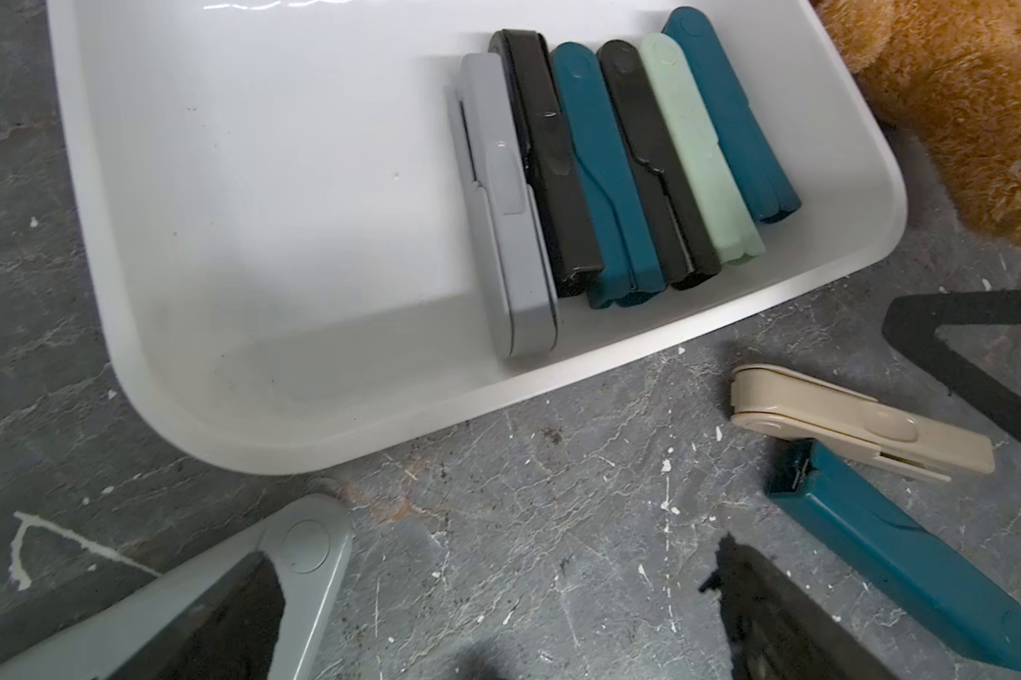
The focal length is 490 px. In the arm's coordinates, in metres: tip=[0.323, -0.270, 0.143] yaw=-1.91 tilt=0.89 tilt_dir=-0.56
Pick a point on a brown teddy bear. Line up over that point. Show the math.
Brown teddy bear: at (976, 65)
Where the gripper would land: (423, 557)
Error right in the image ≈ 0.317 m
Error up in the image ≈ 0.258 m
Image right, in the arm's axes = (cos(yaw), sin(yaw)) = (cos(-1.91), sin(-1.91)) = (-0.333, -0.943)
Image up, in the arm's axes = (-sin(yaw), cos(yaw)) = (0.943, -0.333)
Move = error right · image right + error up · image up = 0.317 · (-0.333, -0.943) + 0.258 · (0.943, -0.333) = (0.138, -0.385) m
New position = tip + move = (0.323, -0.270) + (0.138, -0.385) = (0.461, -0.655) m
Length of the move = √(0.138² + (-0.385)²) = 0.409 m
Lined up to begin with (within 0.02 m)? 0.409 ≥ 0.02, so no
